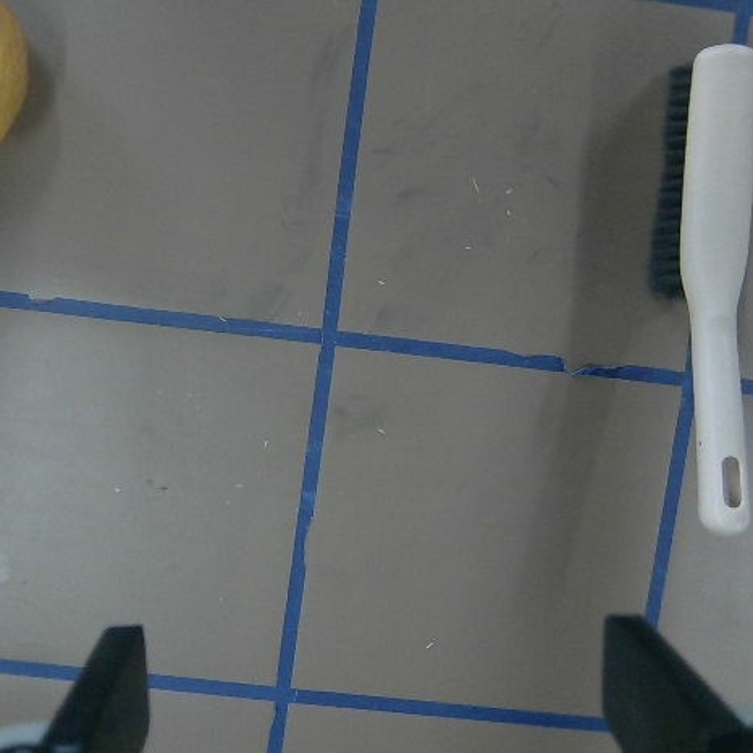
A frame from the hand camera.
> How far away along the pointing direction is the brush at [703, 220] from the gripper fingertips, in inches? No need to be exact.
Along where the gripper points, the separation between its tips and the brush at [703, 220] is 11 in.
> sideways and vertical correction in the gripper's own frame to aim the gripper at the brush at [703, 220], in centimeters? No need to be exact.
The in-plane displacement from the gripper axis to the brush at [703, 220] amounts to 21 cm to the right and 11 cm up.
